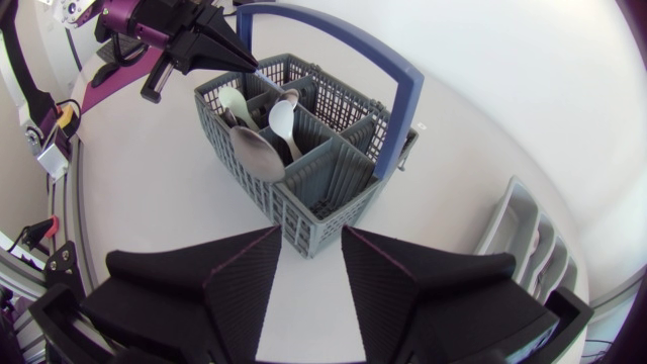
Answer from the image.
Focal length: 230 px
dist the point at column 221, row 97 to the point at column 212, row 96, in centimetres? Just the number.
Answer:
6.0
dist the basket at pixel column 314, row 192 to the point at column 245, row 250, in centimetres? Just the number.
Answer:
18.6
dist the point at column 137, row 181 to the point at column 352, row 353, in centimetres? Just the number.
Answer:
37.8
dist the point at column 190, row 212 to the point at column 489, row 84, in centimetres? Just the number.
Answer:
73.1
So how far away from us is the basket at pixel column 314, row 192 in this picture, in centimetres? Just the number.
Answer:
25.0
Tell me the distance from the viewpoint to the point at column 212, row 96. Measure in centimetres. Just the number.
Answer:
26.3
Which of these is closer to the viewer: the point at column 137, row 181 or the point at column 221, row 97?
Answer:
point at column 221, row 97
